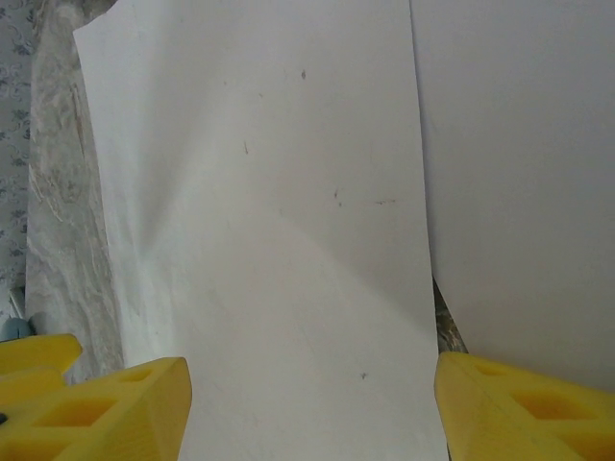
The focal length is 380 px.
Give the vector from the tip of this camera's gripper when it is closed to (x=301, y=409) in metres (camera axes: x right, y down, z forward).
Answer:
(-0.004, 0.031, 0.046)

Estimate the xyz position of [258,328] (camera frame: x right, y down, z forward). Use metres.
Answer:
(-0.020, 0.039, 0.151)

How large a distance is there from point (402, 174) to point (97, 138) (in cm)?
21.7

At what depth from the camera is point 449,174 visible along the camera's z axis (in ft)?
0.312

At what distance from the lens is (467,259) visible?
0.309ft

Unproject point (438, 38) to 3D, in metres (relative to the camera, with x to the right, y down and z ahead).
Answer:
(0.033, -0.048, 0.094)

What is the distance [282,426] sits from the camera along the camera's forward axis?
0.147 metres

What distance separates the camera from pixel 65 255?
0.999 feet

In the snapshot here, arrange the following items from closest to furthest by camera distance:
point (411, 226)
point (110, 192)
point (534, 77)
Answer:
point (534, 77) → point (411, 226) → point (110, 192)

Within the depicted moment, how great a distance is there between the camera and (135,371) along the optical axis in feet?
0.269

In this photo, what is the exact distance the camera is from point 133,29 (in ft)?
0.645

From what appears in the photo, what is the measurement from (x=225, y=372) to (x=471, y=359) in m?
0.119

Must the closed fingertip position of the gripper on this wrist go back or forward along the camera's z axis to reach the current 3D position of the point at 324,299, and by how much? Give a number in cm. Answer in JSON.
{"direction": "forward", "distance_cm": 3.4}

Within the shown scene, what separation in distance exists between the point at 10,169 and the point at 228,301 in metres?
0.385

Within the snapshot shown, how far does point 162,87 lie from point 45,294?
0.280 metres

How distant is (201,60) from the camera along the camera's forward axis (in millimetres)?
160

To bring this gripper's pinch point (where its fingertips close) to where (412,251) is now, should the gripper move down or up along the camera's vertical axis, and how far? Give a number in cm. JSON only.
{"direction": "up", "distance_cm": 3.0}

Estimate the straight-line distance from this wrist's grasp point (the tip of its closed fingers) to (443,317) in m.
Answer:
0.038

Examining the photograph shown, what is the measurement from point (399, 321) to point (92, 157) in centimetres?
23.2

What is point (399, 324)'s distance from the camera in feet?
0.357

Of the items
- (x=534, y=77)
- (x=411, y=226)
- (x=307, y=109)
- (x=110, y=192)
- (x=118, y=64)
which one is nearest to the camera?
(x=534, y=77)

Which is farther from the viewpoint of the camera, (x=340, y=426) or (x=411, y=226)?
(x=340, y=426)

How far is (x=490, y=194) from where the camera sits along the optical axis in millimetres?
89

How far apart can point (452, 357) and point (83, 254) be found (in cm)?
27.8

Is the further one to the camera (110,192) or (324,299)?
(110,192)

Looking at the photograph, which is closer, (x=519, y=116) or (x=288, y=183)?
(x=519, y=116)

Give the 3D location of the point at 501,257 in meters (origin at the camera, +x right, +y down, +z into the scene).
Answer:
(0.046, 0.006, 0.089)
